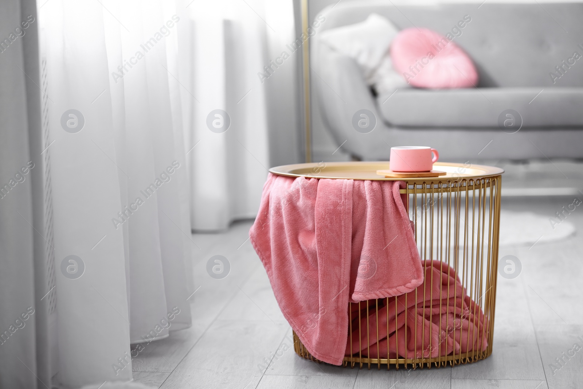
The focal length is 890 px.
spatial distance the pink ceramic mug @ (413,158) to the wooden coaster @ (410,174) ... 0.1 ft
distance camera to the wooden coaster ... 5.8 ft
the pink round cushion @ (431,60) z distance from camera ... 11.7 ft
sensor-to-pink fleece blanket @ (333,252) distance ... 5.6 ft
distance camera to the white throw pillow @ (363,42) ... 11.9 ft
